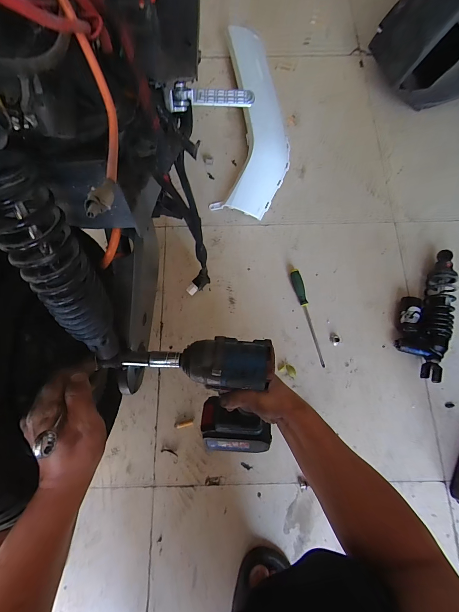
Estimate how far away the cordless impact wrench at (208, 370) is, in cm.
42.9
